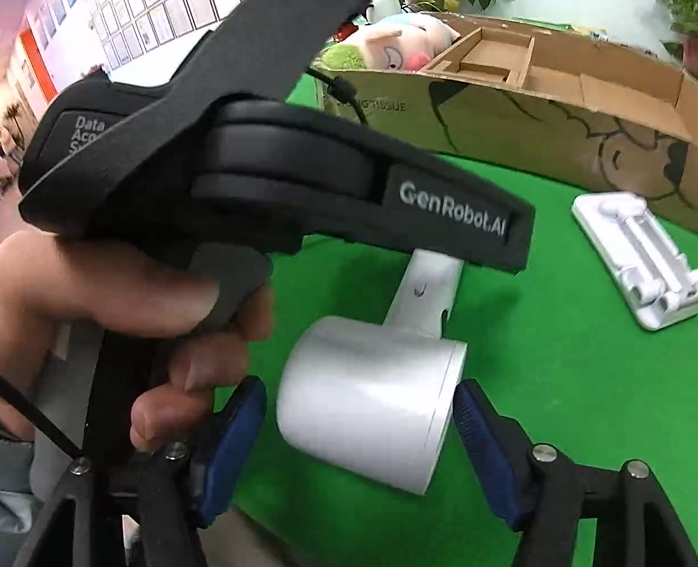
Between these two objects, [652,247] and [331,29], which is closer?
[331,29]

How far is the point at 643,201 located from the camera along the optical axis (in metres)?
0.170

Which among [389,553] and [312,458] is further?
[312,458]

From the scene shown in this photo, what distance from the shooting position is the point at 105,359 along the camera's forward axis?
0.078m

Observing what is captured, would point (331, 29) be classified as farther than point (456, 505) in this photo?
No

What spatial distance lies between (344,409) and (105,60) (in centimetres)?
358.2

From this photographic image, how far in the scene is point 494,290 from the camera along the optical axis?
18.0 centimetres

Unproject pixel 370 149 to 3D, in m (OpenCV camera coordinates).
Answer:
(0.004, -0.025, 0.061)

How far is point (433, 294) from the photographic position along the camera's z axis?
140 millimetres

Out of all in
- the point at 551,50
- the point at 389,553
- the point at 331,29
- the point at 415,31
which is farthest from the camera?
the point at 551,50

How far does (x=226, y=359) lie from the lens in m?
0.097

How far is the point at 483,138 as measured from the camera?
0.774ft

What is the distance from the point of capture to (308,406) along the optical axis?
10.1 cm

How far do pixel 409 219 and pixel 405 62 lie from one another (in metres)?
0.269

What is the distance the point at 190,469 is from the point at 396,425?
57 millimetres

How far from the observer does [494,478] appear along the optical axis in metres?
0.073

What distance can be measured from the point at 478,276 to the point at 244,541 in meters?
0.185

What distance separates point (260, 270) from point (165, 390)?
4.7 centimetres

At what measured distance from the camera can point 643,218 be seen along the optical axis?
0.163m

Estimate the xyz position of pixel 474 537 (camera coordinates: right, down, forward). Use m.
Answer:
(0.050, 0.103, 0.105)

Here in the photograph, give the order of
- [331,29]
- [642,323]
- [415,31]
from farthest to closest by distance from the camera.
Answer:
[415,31] → [642,323] → [331,29]

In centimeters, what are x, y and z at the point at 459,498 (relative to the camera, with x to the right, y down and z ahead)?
(4.5, 8.9, 11.8)
